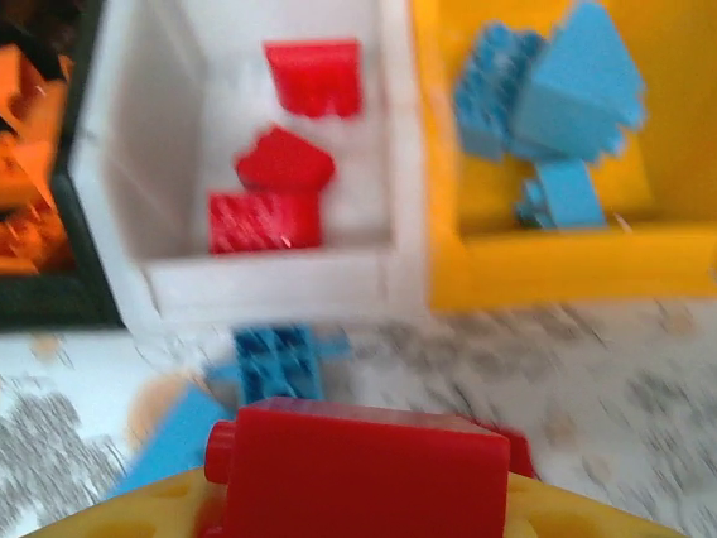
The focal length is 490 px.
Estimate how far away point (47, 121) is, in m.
0.221
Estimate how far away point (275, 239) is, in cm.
21.1
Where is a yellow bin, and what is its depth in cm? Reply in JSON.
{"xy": [667, 195], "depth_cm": 21.1}
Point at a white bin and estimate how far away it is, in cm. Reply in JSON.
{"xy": [179, 89], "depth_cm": 24.3}
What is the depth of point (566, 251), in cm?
17.5
